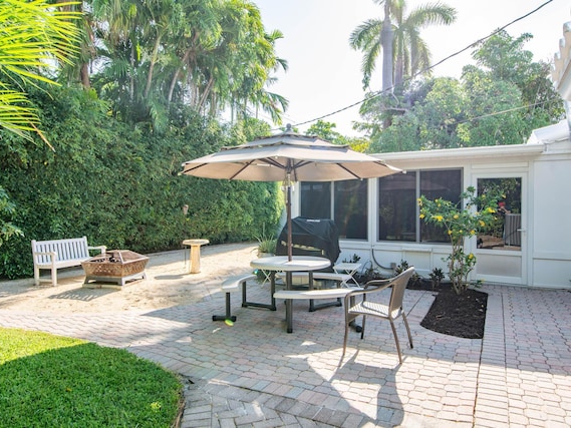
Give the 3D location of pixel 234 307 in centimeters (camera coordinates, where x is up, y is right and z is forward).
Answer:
(-140, -77, 550)

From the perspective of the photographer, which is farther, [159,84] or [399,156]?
[159,84]

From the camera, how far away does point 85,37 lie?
8.41 m

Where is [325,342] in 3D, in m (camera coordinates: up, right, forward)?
(-1.42, 0.44, 4.07)

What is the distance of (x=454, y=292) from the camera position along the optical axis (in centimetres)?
636

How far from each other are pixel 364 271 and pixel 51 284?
6.25 metres

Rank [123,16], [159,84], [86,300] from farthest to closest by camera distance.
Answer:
[159,84], [123,16], [86,300]

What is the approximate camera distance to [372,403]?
273 cm

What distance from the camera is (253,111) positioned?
1722 centimetres

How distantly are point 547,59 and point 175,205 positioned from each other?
18.9 m

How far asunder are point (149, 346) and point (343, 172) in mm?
3636

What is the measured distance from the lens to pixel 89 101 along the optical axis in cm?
806

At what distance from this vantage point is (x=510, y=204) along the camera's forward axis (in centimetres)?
709

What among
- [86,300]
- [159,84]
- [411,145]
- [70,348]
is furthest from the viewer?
[411,145]

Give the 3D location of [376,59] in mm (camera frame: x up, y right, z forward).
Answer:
(8528, 5033, 20362)

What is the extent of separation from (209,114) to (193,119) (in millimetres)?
2219

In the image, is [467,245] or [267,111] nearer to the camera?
[467,245]

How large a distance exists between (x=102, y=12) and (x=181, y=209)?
5.50 meters

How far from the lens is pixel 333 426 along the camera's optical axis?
243 centimetres

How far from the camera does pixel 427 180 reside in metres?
7.65

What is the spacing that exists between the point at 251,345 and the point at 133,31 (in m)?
10.4

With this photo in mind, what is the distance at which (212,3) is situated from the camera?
1103 cm

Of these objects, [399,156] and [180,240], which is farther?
[180,240]
